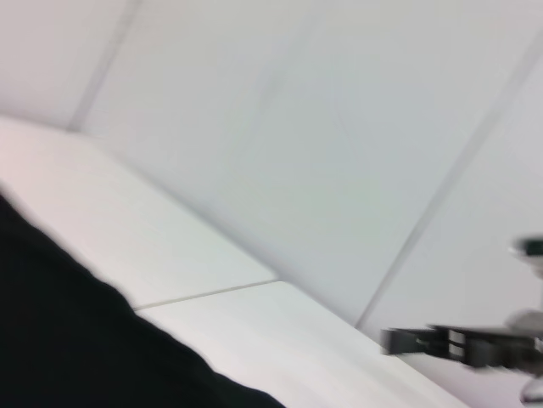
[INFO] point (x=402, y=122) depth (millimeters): 904
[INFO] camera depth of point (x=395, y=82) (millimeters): 910
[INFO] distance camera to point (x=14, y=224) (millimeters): 626
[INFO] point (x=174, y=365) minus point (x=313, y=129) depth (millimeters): -458
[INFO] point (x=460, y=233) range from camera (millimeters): 869
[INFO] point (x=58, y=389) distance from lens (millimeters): 408
